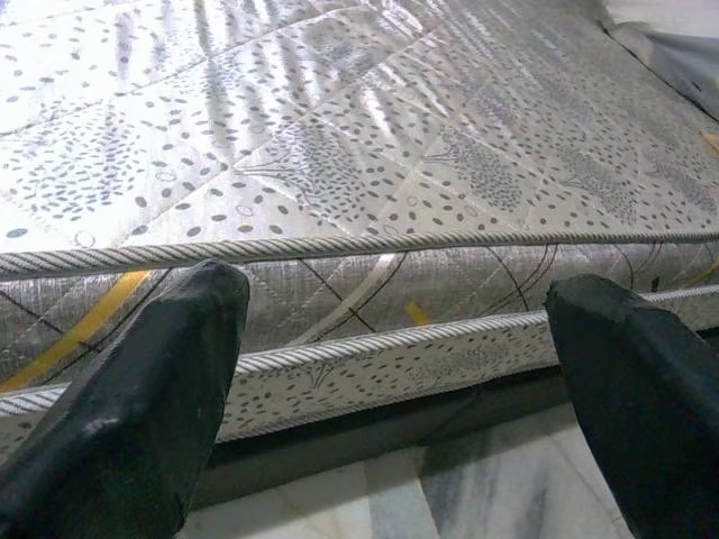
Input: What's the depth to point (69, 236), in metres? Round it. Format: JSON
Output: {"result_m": 0.22}
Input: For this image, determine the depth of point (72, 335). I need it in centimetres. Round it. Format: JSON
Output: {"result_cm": 22}
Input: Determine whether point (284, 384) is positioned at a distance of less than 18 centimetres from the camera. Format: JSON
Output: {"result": false}
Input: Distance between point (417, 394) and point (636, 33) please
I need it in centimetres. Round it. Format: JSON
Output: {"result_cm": 89}
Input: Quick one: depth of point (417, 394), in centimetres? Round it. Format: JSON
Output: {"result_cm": 44}
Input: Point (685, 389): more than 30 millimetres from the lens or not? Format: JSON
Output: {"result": true}
